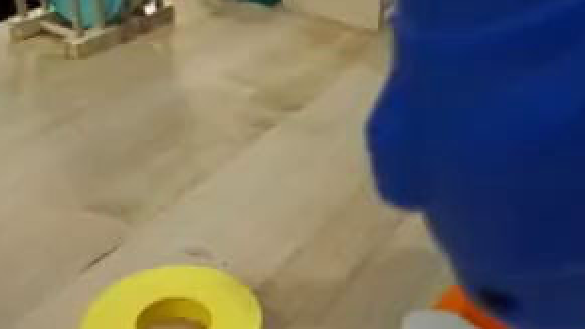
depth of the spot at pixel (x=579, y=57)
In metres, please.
approx. 0.091 metres
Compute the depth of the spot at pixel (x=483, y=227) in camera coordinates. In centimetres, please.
approx. 11.1 centimetres
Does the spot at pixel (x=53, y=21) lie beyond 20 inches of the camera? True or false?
true
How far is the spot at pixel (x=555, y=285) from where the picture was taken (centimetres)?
approx. 11.4 centimetres
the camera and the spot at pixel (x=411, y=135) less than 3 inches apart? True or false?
false
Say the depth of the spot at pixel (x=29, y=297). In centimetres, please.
approx. 41.3 centimetres
